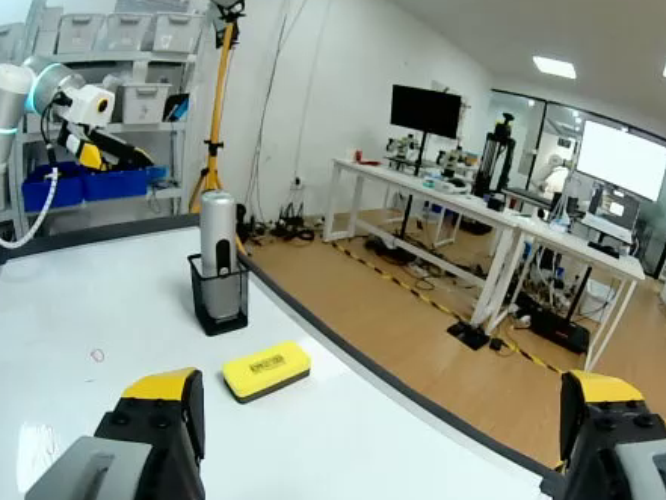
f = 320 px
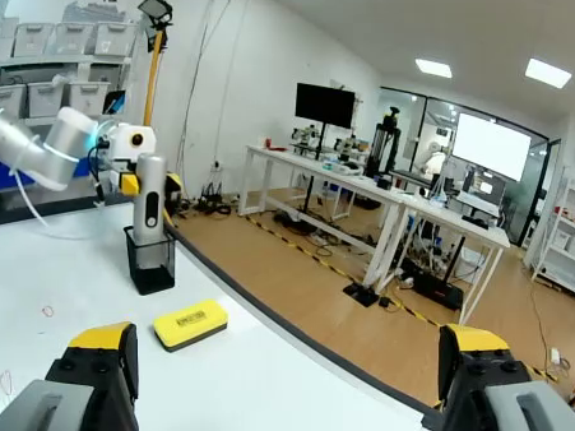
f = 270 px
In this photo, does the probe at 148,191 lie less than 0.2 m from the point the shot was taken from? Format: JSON {"value": false}
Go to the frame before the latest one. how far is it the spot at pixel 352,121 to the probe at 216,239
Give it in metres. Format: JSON {"value_m": 3.2}
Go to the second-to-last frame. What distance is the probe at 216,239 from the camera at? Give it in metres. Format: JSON {"value_m": 0.4}
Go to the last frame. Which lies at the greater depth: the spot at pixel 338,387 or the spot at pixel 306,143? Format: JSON {"value": "spot at pixel 306,143"}
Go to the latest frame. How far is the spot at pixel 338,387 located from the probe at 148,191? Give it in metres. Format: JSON {"value_m": 0.4}
